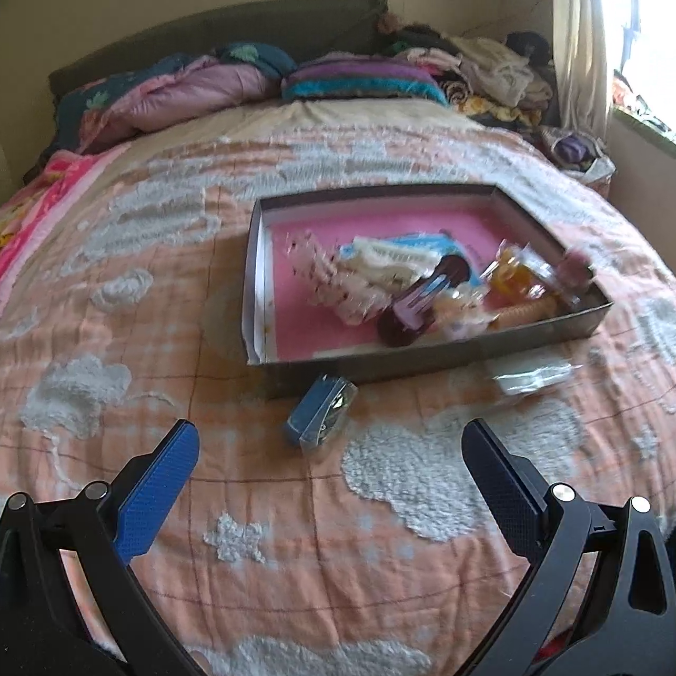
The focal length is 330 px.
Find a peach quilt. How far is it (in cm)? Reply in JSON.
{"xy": [276, 526], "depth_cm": 15.9}
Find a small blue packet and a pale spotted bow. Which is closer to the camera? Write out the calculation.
Small blue packet: pixel (321, 415), depth ≈ 17.2 cm
Pale spotted bow: pixel (322, 274), depth ≈ 22.0 cm
Comparison: 17.2 < 22.0
Answer: small blue packet
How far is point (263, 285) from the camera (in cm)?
28.2
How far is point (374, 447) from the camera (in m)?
0.188
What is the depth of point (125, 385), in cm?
21.8
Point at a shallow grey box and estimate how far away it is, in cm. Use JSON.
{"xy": [435, 363], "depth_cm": 20.6}
